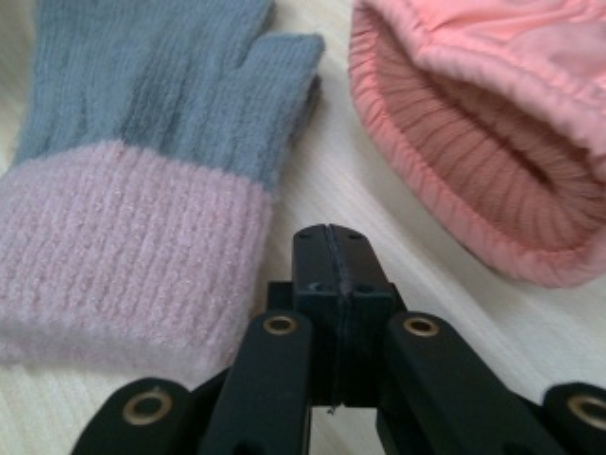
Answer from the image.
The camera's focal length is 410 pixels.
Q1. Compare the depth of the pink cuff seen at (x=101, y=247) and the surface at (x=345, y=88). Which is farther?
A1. surface at (x=345, y=88)

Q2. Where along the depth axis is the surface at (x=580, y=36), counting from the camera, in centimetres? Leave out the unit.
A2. 9.8

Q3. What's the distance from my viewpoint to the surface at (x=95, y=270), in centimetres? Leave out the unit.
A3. 11.3

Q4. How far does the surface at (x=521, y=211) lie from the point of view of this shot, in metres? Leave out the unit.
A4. 0.112

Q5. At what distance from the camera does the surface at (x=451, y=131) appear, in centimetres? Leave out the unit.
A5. 11.9

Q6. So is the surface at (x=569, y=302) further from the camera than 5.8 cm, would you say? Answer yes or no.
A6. yes

